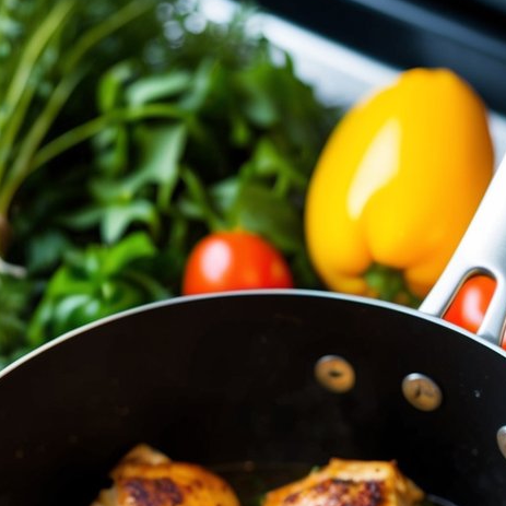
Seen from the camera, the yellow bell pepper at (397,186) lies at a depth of 79.8 centimeters.
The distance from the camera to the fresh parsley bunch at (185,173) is 82.8 centimeters.
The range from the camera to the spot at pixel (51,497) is 72.5 centimeters.
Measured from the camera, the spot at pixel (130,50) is 87.2 centimeters away.
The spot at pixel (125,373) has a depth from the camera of 71.2 centimeters.
